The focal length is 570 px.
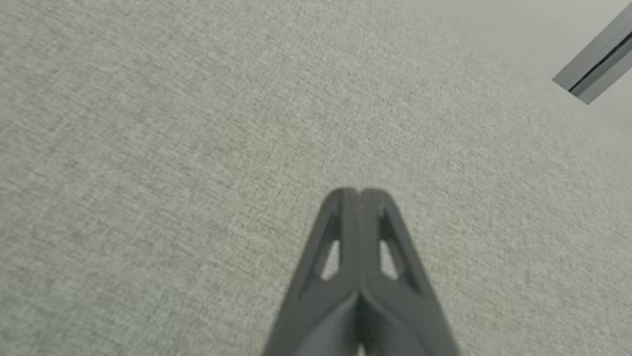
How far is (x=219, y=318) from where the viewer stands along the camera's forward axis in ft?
0.54

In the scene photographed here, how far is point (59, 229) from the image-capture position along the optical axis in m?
0.16

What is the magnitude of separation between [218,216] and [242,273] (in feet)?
0.07

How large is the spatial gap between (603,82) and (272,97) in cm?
62.6

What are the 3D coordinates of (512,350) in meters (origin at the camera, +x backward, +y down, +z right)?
(-0.206, 0.065, 0.073)

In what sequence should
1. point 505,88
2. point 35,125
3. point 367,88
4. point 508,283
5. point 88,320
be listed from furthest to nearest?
point 505,88 > point 367,88 > point 508,283 > point 35,125 > point 88,320

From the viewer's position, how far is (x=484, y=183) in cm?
26.1

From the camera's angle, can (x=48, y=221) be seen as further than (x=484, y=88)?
No

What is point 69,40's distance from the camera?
0.20m

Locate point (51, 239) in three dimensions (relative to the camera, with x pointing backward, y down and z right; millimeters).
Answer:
(-158, 16, -70)

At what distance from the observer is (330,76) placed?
261 millimetres

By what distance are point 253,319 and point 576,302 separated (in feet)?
0.49

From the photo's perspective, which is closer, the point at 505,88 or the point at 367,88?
the point at 367,88

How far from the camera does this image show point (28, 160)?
0.17 metres

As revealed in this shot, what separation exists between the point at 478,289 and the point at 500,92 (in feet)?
0.54

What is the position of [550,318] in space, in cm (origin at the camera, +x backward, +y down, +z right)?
(-22.5, 5.8, 9.6)

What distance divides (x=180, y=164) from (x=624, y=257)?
0.23 meters

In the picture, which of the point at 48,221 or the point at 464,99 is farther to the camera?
the point at 464,99

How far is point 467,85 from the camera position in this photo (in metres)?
0.32

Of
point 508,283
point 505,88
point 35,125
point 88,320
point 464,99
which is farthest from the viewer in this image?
point 505,88

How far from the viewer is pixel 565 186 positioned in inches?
11.71

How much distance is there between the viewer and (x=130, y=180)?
17.9cm

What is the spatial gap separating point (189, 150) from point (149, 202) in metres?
0.03
